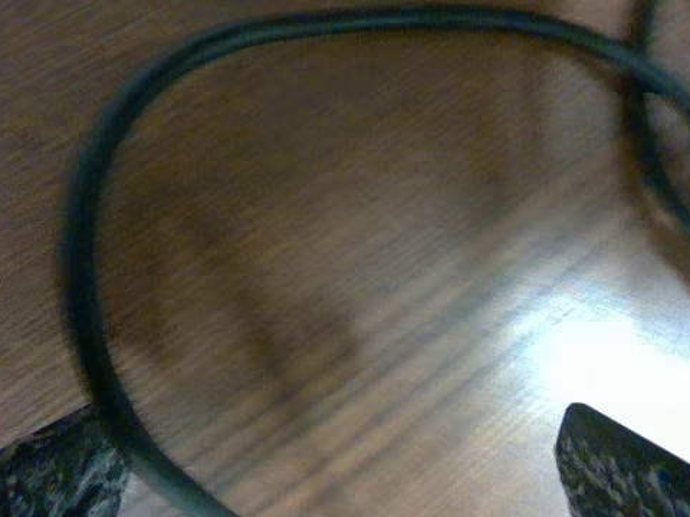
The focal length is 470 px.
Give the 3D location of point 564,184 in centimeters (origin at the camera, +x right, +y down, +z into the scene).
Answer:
(6.5, -2.2, 13.7)

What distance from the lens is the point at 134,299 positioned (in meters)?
0.11

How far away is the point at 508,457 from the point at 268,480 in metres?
0.07

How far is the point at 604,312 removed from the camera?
5.64 inches

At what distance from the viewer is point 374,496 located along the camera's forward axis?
0.425 ft

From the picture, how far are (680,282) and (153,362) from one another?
16.2 cm

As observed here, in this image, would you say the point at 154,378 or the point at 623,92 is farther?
the point at 623,92

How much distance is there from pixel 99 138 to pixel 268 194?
4.0 cm

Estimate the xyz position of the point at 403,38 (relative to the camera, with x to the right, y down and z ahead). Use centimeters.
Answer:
(1.5, -5.8, 12.3)

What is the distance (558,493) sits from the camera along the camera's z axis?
0.473 feet

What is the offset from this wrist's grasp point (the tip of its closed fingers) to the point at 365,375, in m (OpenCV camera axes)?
(0.004, -0.002, 0.031)

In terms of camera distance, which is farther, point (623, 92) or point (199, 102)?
point (623, 92)

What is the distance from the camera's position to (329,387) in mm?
125

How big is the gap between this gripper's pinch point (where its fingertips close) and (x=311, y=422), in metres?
0.03

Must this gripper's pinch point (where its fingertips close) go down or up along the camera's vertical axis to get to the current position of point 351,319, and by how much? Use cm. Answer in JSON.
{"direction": "up", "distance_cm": 1.8}

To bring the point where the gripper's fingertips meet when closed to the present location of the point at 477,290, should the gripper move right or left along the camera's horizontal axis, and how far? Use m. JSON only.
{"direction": "right", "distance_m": 0.037}

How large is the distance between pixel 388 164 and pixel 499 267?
1.74 inches

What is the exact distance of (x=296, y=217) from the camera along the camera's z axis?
0.12 metres

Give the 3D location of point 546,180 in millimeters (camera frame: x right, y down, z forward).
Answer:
(59, -23, 135)

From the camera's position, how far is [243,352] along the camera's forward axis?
0.12 m

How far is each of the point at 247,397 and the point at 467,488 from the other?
71 millimetres

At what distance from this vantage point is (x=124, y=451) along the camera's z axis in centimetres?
9.0

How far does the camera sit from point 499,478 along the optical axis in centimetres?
13.9

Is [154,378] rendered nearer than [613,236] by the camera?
Yes
